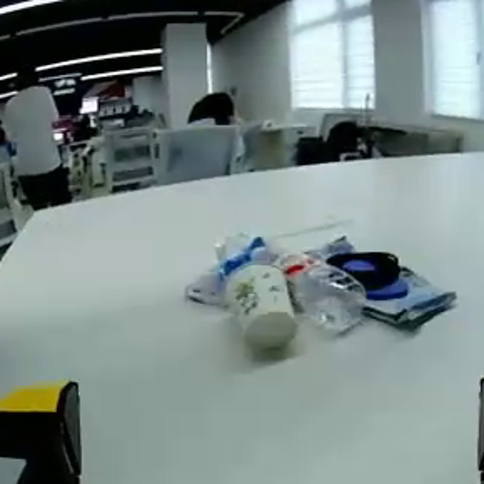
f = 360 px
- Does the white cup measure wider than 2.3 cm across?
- yep
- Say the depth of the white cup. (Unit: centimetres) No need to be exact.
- about 35 cm
